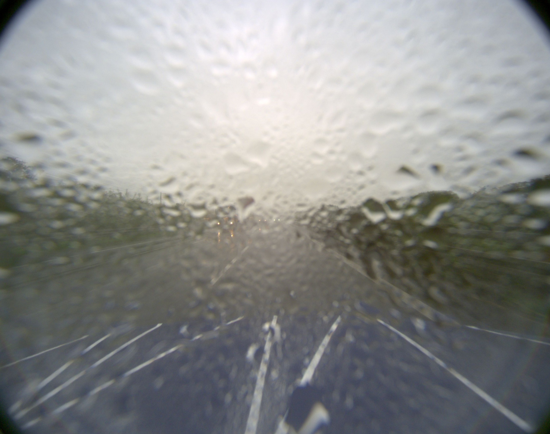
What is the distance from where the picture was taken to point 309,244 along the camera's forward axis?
37.2ft

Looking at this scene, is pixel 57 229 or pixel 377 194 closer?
pixel 377 194

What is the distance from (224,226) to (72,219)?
1493 cm

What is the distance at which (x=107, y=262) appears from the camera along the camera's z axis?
301 inches

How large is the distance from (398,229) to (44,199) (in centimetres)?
2476

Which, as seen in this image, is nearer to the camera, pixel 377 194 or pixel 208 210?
pixel 377 194

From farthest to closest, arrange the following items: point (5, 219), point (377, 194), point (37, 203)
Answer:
point (37, 203)
point (5, 219)
point (377, 194)

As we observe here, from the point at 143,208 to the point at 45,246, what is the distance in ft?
59.3

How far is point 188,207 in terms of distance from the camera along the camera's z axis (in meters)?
44.4

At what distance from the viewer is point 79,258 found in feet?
29.0

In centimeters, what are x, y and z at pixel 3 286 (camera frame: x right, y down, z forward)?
(-720, 178, 510)

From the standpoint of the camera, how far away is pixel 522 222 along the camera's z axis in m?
5.94

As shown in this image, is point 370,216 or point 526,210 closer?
point 526,210

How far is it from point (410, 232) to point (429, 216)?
0.71 metres

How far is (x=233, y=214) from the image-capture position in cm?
2740

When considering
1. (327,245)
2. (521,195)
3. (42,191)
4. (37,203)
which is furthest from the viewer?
(521,195)

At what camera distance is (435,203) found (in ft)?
121

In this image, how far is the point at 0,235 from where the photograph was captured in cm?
1118

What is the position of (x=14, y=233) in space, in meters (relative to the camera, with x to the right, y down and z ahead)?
(-15.84, 0.87, 11.70)

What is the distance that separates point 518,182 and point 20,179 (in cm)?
11283

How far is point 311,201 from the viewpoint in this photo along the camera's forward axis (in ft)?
9.88

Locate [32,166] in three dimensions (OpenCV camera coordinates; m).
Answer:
(-78.02, -16.92, 61.85)

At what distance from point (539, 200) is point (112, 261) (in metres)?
40.9
